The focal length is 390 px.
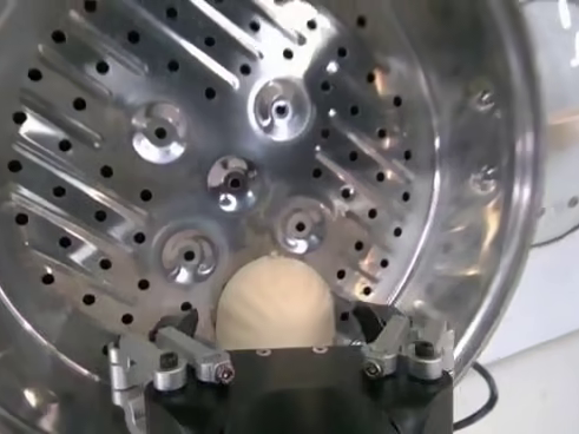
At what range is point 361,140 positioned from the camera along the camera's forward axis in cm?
25.2

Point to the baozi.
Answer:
(275, 301)

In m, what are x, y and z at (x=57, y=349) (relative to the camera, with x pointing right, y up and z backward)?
(-0.132, -0.075, -0.207)

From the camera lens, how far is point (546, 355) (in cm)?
51.1

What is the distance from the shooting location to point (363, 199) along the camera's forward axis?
10.21 inches

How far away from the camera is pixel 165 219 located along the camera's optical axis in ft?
0.721

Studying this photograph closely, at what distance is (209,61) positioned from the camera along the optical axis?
21.3 cm

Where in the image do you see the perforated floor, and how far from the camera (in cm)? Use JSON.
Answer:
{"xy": [114, 153], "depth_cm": 20.6}

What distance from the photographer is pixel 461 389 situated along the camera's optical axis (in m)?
0.474

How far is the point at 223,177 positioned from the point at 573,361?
0.509 m

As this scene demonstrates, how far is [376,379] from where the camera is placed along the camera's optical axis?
0.147 metres

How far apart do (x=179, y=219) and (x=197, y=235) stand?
0.014 metres

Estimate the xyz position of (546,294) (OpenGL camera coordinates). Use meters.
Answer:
(0.327, -0.099, -0.519)

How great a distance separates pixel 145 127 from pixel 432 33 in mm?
170

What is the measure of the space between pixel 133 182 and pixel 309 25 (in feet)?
0.446

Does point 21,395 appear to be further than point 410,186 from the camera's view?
No

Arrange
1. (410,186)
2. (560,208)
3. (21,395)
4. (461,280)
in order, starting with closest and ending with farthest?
1. (21,395)
2. (461,280)
3. (410,186)
4. (560,208)

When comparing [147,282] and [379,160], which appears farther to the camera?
[379,160]

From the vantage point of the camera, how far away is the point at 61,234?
203 millimetres
